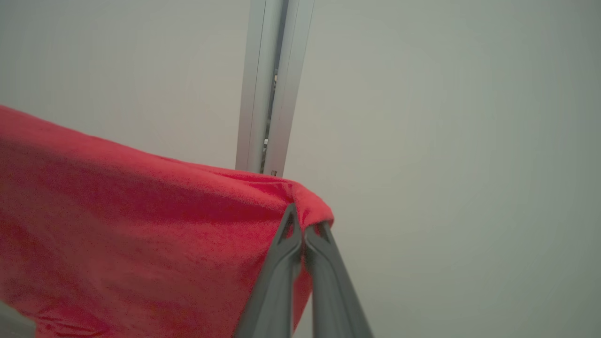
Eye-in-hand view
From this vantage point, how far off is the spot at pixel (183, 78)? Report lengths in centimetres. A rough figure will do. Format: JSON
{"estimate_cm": 32}
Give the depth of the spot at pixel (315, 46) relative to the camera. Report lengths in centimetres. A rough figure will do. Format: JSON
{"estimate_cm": 30}
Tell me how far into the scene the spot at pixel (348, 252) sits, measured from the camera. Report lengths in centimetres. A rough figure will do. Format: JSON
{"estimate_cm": 35}
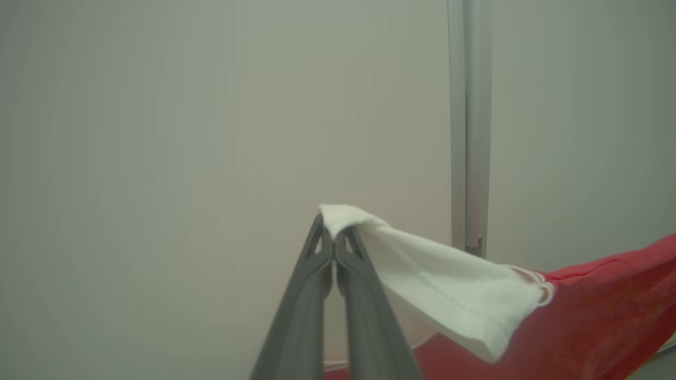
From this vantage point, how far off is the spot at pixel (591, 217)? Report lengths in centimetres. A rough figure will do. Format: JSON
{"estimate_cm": 50}
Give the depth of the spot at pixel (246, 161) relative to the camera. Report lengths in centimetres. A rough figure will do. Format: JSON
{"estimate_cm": 32}
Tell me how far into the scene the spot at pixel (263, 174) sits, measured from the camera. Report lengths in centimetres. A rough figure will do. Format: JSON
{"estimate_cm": 33}
